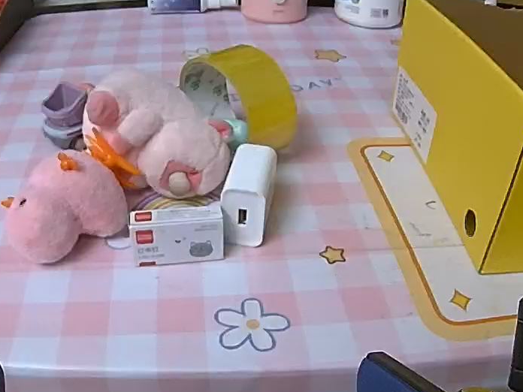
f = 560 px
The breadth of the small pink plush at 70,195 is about fifty-three millimetres.
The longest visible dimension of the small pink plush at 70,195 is seventy-five millimetres.
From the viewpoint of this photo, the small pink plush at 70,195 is three hundred thirty-four millimetres away.
